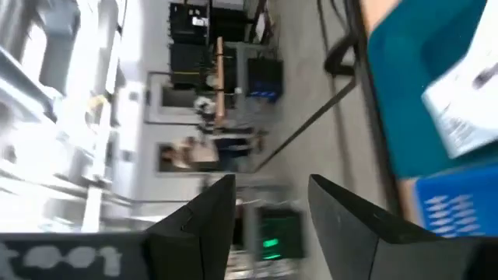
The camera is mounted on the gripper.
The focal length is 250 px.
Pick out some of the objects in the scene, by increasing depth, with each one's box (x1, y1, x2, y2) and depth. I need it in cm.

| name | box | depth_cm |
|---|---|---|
| white plastic packet | [422, 1, 498, 158] | 23.1 |
| blue plastic basket | [416, 165, 498, 237] | 24.8 |
| teal plastic bin | [368, 0, 498, 178] | 30.8 |
| black monitor | [257, 206, 305, 261] | 275.2 |
| black computer tower | [246, 58, 283, 102] | 342.3 |
| wooden plank | [216, 37, 225, 126] | 351.2 |
| black computer tower | [170, 3, 207, 46] | 386.5 |
| black computer tower | [170, 43, 206, 86] | 404.8 |

